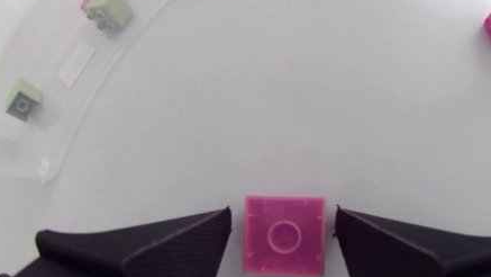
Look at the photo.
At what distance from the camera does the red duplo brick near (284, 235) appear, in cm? 9.5
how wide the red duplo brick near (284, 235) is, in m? 0.032
